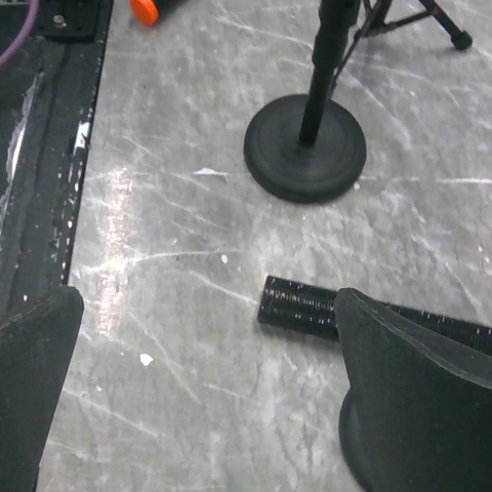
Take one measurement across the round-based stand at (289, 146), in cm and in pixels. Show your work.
Physical size ~ 11.3 cm
Edges: (245, 136), (364, 163)
Apparent size = sqrt((364 - 245)**2 + (163 - 136)**2) = 122 px
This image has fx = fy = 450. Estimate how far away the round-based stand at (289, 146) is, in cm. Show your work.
Distance from the camera = focal length * physical size / apparent size = 450 * 11.3 / 122 = 41.7 cm
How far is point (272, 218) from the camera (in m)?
0.403
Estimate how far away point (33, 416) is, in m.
0.117
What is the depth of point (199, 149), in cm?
43.0
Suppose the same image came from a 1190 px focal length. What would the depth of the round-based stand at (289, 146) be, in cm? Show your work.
Distance from the camera = focal length * physical size / apparent size = 1190 * 11.3 / 122 = 110.2 cm
